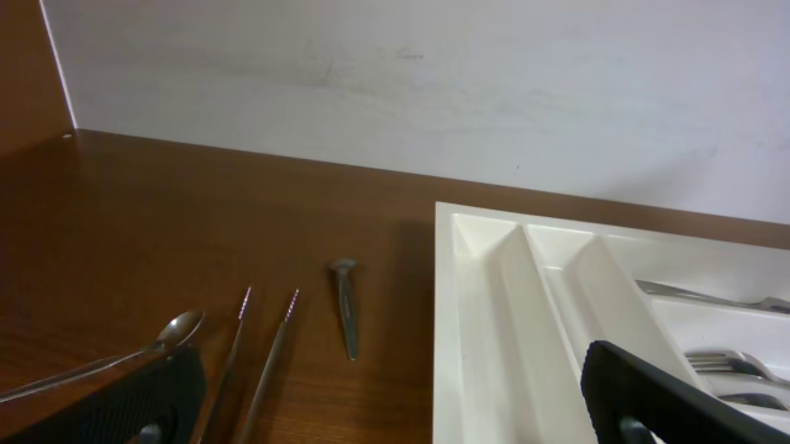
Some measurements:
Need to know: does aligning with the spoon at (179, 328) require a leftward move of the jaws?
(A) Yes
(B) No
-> A
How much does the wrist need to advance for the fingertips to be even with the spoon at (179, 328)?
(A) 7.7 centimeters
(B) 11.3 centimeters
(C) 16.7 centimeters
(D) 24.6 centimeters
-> C
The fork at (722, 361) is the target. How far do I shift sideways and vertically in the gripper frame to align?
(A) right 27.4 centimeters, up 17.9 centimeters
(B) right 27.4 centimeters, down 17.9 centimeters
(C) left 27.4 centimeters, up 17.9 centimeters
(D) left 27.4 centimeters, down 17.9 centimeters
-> B
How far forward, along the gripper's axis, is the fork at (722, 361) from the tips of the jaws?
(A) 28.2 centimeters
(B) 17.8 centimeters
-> B
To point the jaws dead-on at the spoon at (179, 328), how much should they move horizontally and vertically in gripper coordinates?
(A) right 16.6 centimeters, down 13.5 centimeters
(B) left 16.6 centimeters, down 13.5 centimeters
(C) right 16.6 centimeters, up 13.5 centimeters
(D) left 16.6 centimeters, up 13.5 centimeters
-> B
